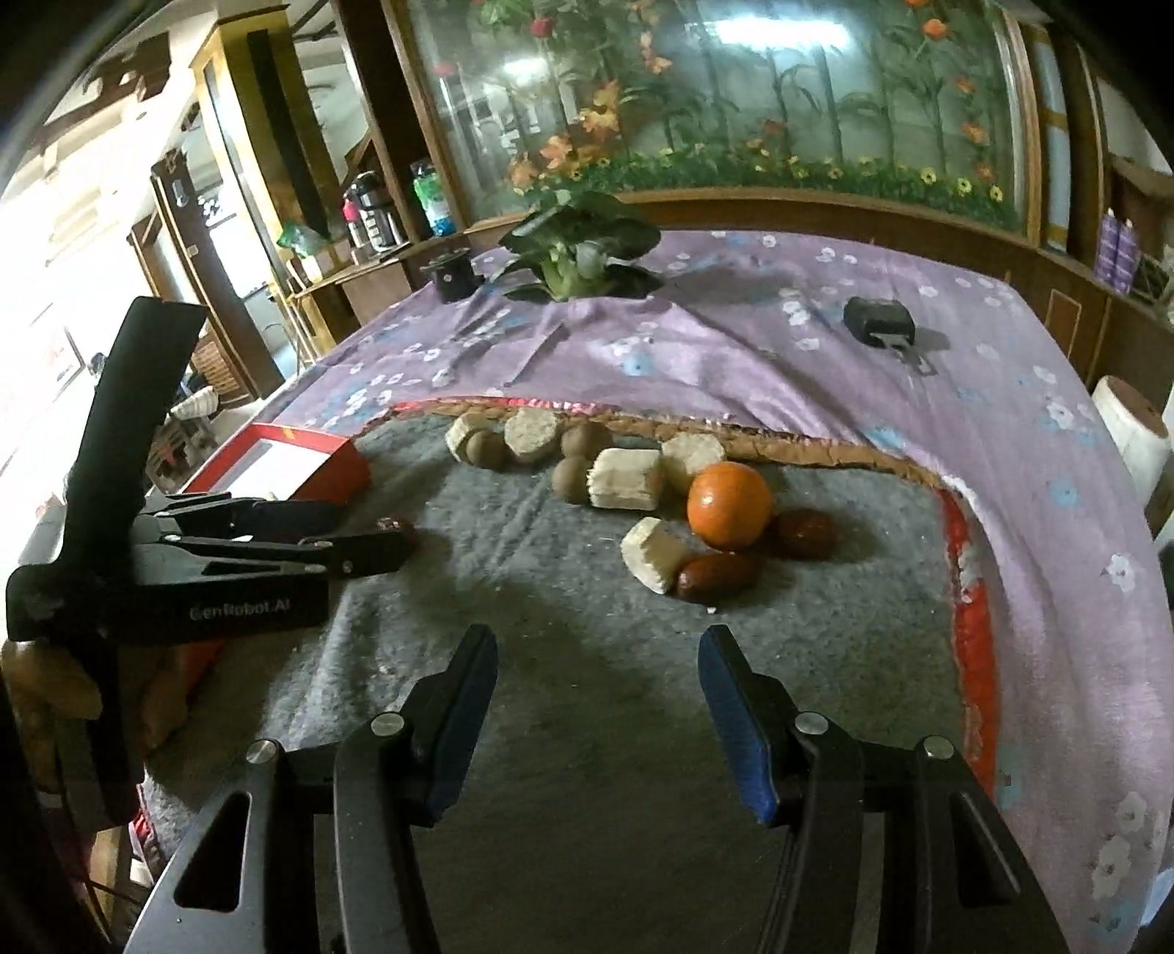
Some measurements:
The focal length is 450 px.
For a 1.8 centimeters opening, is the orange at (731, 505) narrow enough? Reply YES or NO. NO.
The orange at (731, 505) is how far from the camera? About 16.1 centimeters from the camera.
